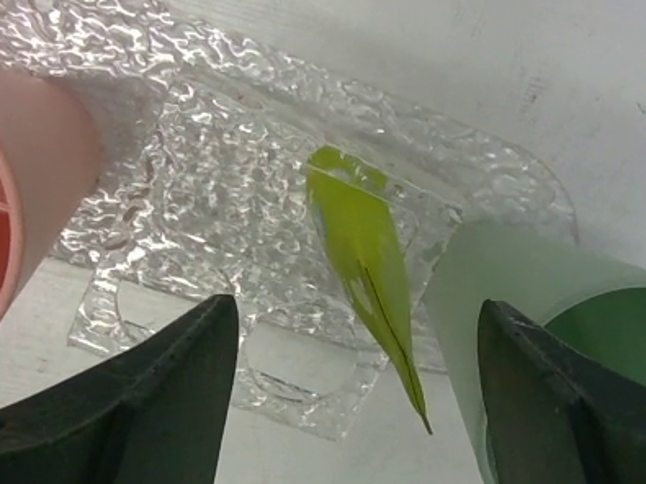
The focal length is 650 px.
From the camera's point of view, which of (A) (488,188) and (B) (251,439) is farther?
(B) (251,439)

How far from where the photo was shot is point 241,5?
10.46 inches

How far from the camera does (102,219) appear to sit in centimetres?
28.4

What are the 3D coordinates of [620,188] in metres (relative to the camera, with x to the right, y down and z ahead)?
(0.142, -0.025, 0.298)

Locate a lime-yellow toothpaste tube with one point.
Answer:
(368, 260)

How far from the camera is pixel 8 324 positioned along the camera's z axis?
296 mm

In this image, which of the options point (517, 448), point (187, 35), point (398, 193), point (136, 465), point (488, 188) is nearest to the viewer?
point (136, 465)

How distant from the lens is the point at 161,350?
109mm

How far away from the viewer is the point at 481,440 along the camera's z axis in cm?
18.3

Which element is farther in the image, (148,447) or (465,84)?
(465,84)

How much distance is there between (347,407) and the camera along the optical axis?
22.6 cm

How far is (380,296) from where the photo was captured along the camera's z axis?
0.16m

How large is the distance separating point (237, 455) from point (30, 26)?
21.3 cm

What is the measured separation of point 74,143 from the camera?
0.22 meters

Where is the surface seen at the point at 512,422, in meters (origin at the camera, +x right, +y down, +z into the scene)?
(0.034, 0.033, 0.115)

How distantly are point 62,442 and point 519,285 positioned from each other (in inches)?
6.02

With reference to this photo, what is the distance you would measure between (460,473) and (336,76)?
0.21 m

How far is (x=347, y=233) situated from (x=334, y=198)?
0.02m
